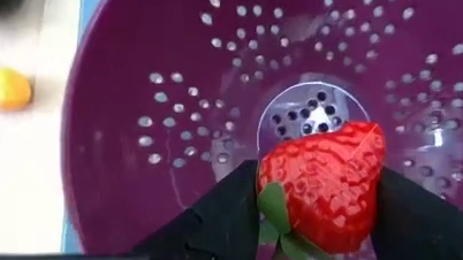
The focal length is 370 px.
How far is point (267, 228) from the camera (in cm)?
9.7
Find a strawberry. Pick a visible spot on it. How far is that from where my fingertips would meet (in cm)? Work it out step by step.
Where the fingertips would meet: at (313, 177), depth ≈ 11.0 cm
Strawberry: at (319, 170), depth ≈ 8.7 cm
Ahead = object depth - fingertip depth = 8.7 - 11.0 = -2.3 cm
Right of the fingertips ≈ -0.1 cm
Down from the fingertips ≈ -0.6 cm
Distance = √(ahead² + right² + down²) = √((-2.3)² + (-0.1)² + (-0.6)²) = 2.4 cm
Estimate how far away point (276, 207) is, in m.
0.089
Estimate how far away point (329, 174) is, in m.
0.087
